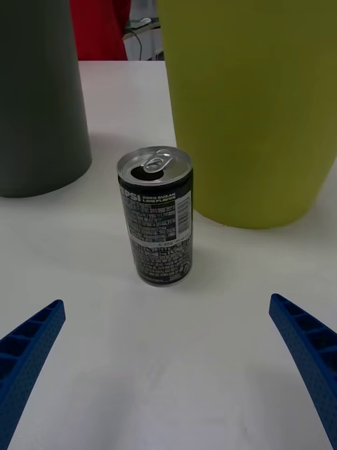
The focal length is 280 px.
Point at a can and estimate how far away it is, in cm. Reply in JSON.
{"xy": [155, 214], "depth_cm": 18.2}
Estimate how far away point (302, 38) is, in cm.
15.9
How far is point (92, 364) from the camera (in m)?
0.185
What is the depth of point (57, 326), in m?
0.130
